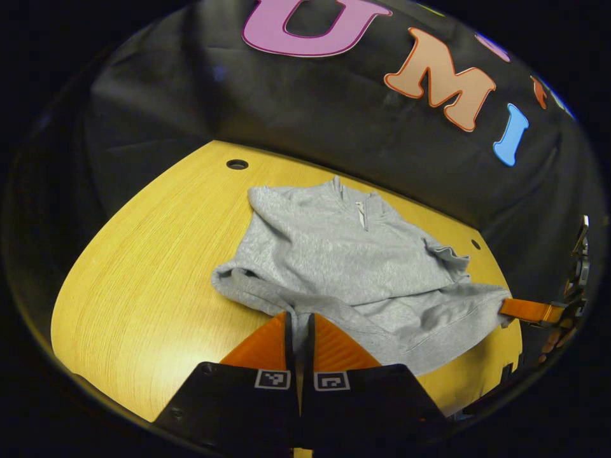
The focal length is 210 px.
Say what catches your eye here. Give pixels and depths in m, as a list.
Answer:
- collar [358,197]: 0.465 m
- grey zip-neck sweatshirt [342,261]: 0.263 m
- yellow wooden table [145,267]: 0.207 m

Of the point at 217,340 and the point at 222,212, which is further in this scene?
the point at 222,212

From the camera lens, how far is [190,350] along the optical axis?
15.7 centimetres

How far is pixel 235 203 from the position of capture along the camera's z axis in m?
0.348

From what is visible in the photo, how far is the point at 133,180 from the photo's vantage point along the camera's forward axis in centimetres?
42.9

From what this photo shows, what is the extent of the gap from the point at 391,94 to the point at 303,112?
216 millimetres

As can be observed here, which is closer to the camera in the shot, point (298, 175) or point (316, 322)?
point (316, 322)

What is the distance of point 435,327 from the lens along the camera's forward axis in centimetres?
21.3

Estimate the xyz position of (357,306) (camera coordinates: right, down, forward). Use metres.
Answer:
(0.069, 0.115, 0.245)

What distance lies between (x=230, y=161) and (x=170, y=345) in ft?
1.475

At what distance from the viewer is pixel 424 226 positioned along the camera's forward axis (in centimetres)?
49.3

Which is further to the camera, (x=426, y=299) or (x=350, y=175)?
(x=350, y=175)

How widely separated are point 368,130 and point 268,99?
0.830ft

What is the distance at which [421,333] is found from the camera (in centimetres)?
21.4

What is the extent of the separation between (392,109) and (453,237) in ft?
1.487

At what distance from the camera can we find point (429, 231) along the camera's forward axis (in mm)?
481

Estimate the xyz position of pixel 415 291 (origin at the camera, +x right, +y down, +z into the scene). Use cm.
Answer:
(17.2, 10.9, 27.2)

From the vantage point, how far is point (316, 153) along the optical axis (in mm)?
495
